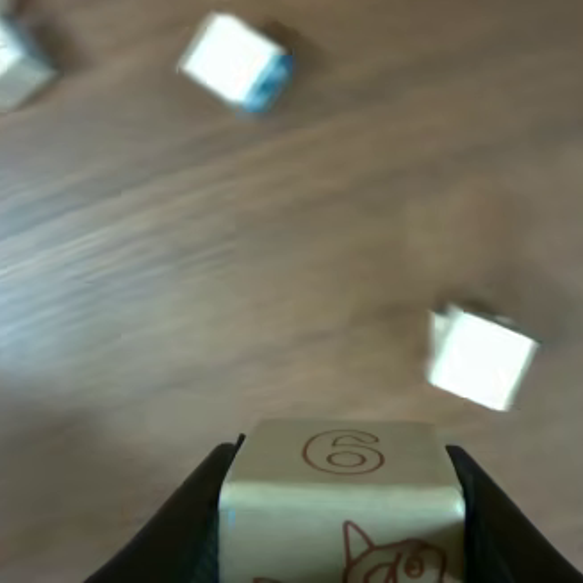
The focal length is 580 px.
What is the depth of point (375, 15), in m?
0.28
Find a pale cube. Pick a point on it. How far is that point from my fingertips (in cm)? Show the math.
Where the fingertips would meet: at (342, 473), depth ~ 9.5 cm
Pale cube: at (339, 496), depth ~ 7.7 cm
Forward = object depth - fingertip depth = 7.7 - 9.5 = -1.8 cm
Right of the fingertips ~ 0.0 cm
Down from the fingertips ~ -0.3 cm
Total distance = sqrt(forward**2 + right**2 + down**2) = sqrt((-1.8)**2 + 0.0**2 + (-0.3)**2) = 1.8 cm
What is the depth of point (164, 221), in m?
0.29
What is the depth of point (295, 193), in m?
0.28
